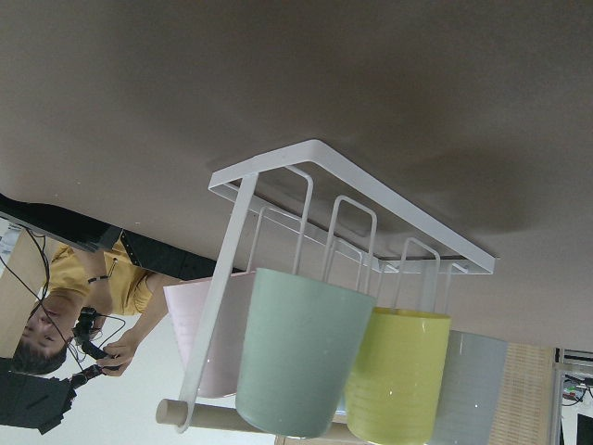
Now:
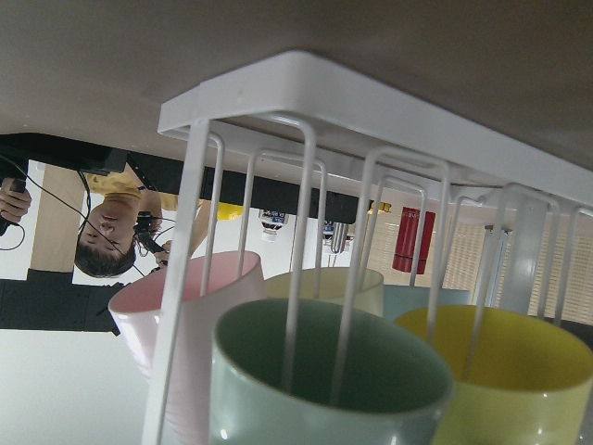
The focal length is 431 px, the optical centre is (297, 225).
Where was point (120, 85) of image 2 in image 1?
[199, 156]
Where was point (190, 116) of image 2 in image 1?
[244, 172]
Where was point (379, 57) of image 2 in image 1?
[349, 144]
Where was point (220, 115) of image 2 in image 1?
[268, 168]
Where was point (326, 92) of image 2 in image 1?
[326, 157]
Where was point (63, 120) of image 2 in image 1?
[106, 189]
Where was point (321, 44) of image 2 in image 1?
[327, 137]
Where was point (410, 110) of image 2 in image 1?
[359, 173]
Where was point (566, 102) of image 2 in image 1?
[423, 173]
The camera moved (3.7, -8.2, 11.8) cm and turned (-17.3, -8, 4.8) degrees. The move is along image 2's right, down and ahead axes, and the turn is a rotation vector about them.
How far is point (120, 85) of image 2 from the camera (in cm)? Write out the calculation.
Same point in image 1: (199, 156)
Lens distortion: small
Without the rotation = (199, 156) rotated by (17.3, 8, -4.8) degrees = (243, 22)
Shift in x = 243 - 120 = 123 px
Pixels from centre = 243 - 297 = -54 px
Depth = (focal length * move right - pixels from centre * move ahead) / shift = (431 * 3.7 - (-54) * 11.8) / 123 = (1594.7 - (-637.2)) / 123 = 2231.9 / 123 = 18.1 cm
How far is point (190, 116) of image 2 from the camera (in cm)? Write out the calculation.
Same point in image 1: (244, 172)
Lens distortion: small
Without the rotation = (244, 172) rotated by (17.3, 8, -4.8) degrees = (293, 34)
Shift in x = 293 - 190 = 103 px
Pixels from centre = 293 - 297 = -4 px
Depth = (focal length * move right - pixels from centre * move ahead) / shift = (431 * 3.7 - (-4) * 11.8) / 103 = (1594.7 - (-47.2)) / 103 = 1641.9 / 103 = 15.9 cm
